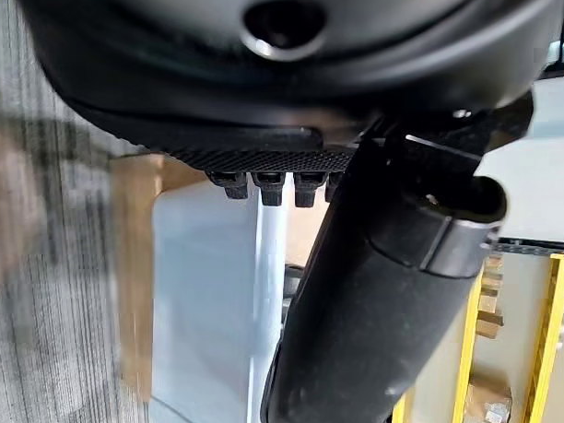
Need the closer of pixel (207, 164) and pixel (72, 276) to the camera.
Answer: pixel (207, 164)
How far into the scene is pixel (226, 105), counting from the camera in cm? A rough figure will do. Number only.
Answer: 5
Estimate the true distance between pixel (18, 108) and pixel (226, 105). I need it in cm. A rough figure will do. Number only.
Answer: 61
Which one is less deep in the scene, pixel (18, 108) or pixel (365, 417)?
Answer: pixel (365, 417)
